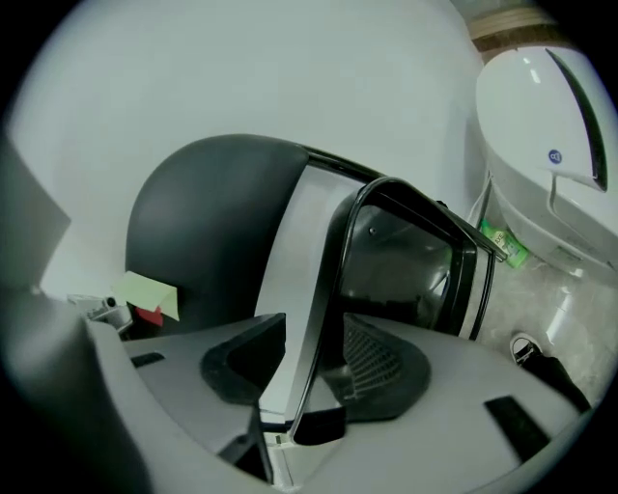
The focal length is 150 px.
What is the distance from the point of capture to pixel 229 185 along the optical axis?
0.133m

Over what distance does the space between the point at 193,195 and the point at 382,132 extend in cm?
30.6

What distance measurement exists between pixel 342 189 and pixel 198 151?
0.195 metres

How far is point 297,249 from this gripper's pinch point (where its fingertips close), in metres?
0.109

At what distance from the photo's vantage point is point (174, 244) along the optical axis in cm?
12.4

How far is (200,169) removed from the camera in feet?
0.414

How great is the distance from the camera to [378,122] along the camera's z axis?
20.0 cm

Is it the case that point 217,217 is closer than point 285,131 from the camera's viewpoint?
Yes

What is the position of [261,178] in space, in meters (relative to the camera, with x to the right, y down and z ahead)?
(-0.050, -0.067, 0.140)

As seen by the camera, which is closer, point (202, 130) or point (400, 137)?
point (202, 130)

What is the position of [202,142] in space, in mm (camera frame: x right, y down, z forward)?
(-125, -118, 127)

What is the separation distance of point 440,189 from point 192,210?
49.7 cm

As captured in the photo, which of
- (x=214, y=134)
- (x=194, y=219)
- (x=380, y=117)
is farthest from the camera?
(x=380, y=117)

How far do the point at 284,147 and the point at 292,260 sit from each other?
146 mm

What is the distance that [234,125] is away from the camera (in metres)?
0.158

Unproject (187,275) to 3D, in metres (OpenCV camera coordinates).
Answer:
(-0.130, 0.035, 0.128)

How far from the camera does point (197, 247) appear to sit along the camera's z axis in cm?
13.0

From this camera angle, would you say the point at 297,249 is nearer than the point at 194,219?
No

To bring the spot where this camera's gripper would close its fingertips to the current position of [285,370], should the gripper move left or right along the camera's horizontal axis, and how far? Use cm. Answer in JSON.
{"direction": "left", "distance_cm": 3.6}

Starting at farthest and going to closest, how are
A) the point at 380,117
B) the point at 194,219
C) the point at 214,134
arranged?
the point at 380,117 > the point at 214,134 > the point at 194,219

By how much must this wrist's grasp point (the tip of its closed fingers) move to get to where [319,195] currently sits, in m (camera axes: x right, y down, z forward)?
(0.021, -0.122, 0.096)

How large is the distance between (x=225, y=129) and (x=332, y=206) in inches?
7.56

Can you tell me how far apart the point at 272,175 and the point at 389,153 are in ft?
0.741

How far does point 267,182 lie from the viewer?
143mm

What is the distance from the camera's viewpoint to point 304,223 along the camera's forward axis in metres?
0.204

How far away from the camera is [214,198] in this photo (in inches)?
5.17
